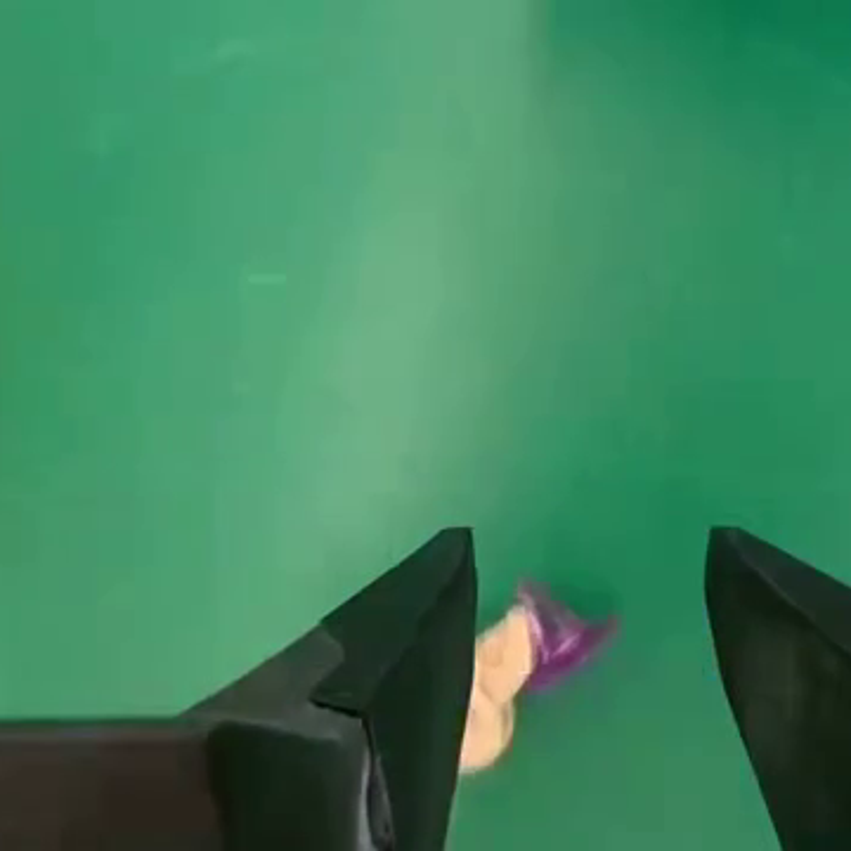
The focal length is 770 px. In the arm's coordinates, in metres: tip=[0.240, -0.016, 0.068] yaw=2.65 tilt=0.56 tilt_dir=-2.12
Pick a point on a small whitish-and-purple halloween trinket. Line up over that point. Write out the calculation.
Small whitish-and-purple halloween trinket: at (525, 655)
Where the gripper would land: (560, 576)
Offset right in the picture ≈ -0.007 m
Offset up in the picture ≈ -0.016 m
Picture right, in the arm's axes = (cos(yaw), sin(yaw)) = (cos(2.65), sin(2.65)) = (-0.882, 0.472)
Picture up, in the arm's axes = (-sin(yaw), cos(yaw)) = (-0.472, -0.882)
Move = offset right * picture right + offset up * picture up = -0.007 * (-0.882, 0.472) + (-0.016) * (-0.472, -0.882) = (0.014, 0.011) m
Target = tip + move = (0.240, -0.016) + (0.014, 0.011) = (0.254, -0.005) m
Length of the move = sqrt(0.014^2 + 0.011^2) = 0.018 m
Already lined up (within 0.02 m)? 0.018 < 0.02, so yes
